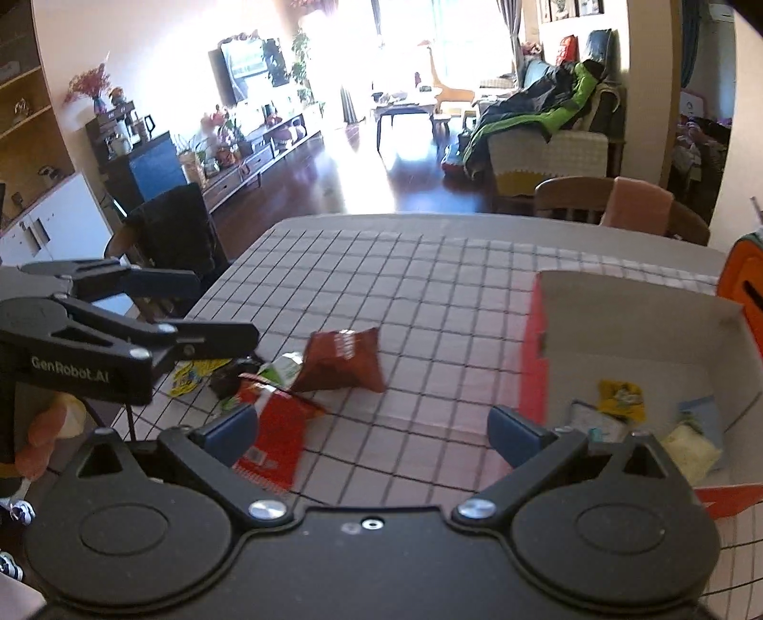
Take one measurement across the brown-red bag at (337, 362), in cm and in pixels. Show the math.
True size ≈ 6.1 cm
Opposite edges: (337, 389), (338, 331)
Size in the image = √((338 - 337)² + (389 - 331)²) = 58 px
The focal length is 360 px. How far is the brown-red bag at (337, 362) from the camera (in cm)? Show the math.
Depth = focal length · true size / size in the image = 360 · 6.1 / 58 = 37.9 cm
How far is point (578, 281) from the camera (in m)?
0.31
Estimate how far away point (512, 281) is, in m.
0.47
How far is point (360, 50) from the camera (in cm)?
346.5
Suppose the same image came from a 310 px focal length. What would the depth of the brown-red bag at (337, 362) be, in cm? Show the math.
Depth = focal length · true size / size in the image = 310 · 6.1 / 58 = 32.6 cm
